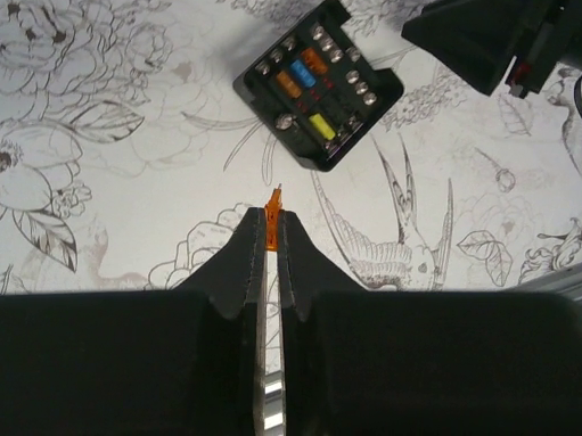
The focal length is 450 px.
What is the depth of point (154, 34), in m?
0.290
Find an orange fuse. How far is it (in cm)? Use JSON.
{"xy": [317, 65], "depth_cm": 29.4}
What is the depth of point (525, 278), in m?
0.405
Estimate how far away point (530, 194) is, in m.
0.401
